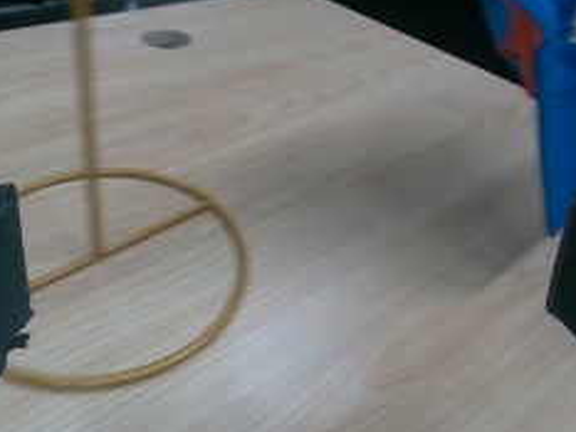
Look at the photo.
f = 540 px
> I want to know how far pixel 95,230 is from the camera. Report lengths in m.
0.27
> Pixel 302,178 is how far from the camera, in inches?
14
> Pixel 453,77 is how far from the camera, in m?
0.53
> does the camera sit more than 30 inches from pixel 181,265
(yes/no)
No
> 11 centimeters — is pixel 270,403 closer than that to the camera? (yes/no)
No
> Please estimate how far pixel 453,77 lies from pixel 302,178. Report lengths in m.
0.25
